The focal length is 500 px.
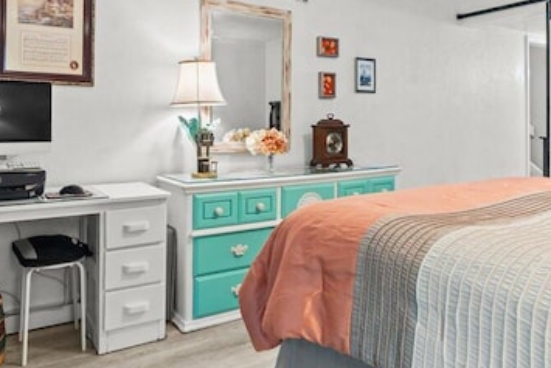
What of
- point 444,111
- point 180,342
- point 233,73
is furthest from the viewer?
point 444,111

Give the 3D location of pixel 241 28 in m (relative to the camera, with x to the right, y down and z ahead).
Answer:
(-0.24, -1.09, 3.43)

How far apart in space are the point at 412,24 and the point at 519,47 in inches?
58.9

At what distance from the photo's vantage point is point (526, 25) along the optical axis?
490 centimetres

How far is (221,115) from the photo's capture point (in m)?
3.37

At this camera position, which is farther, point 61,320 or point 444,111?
point 444,111

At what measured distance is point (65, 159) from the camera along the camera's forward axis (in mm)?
2863

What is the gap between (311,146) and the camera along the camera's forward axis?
384cm

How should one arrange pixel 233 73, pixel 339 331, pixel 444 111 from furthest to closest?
pixel 444 111 → pixel 233 73 → pixel 339 331

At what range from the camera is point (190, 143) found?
130 inches

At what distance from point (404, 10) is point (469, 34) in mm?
875

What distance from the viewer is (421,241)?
4.19ft

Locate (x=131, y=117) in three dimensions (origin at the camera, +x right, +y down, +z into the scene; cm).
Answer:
(-90, -42, 306)

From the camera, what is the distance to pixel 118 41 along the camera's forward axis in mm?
2970

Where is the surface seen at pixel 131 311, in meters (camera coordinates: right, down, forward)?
(-0.74, 0.65, 2.60)

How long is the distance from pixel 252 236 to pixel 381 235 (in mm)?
1770

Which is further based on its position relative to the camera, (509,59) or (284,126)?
(509,59)

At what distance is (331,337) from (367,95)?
3.02 meters

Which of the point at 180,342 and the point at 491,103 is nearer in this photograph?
the point at 180,342

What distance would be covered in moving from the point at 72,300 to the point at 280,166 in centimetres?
166

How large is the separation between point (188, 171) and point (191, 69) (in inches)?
27.0

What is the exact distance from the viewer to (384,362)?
1.29 m

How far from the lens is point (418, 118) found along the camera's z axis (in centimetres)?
448
